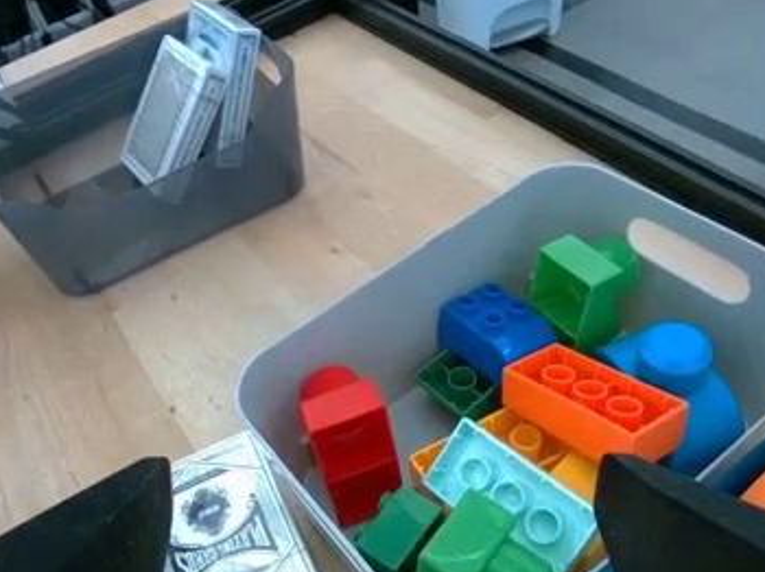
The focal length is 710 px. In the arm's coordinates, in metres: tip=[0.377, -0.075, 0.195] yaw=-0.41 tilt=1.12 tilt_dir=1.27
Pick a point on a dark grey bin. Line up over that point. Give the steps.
Dark grey bin: at (99, 225)
Spot straight below the gripper: below the picture
Gap right in the picture ≈ -0.165 m
Gap up in the picture ≈ 0.273 m
Picture right, in the arm's axes = (cos(yaw), sin(yaw)) = (cos(-0.41), sin(-0.41)) = (0.917, -0.399)
Picture up, in the arm's axes = (-sin(yaw), cos(yaw)) = (0.399, 0.917)
Move = gap right · picture right + gap up · picture up = -0.165 · (0.917, -0.399) + 0.273 · (0.399, 0.917) = (-0.042, 0.316) m
Target = tip + move = (0.377, -0.075) + (-0.042, 0.316) = (0.335, 0.241) m
Length of the move = √((-0.042)² + 0.316²) = 0.319 m
Lined up before moving (within 0.02 m)? 0.319 ≥ 0.02, so no
